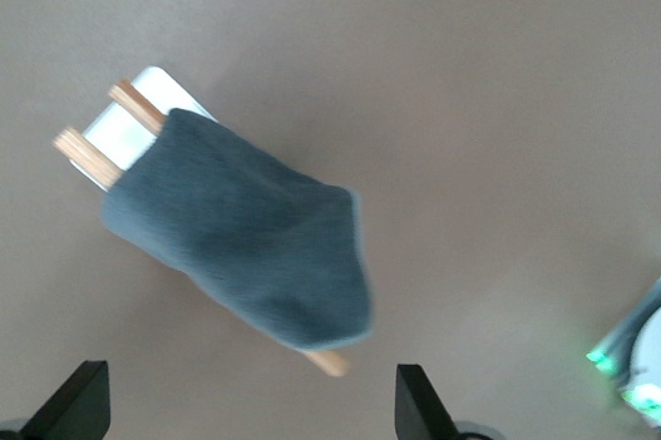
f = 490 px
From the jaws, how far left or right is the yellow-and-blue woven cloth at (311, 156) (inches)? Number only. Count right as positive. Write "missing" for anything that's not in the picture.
missing
Locate the cloth and estimate the distance from the camera (inches). Write "missing" for anything that's not in the picture.
(245, 240), 12.2in
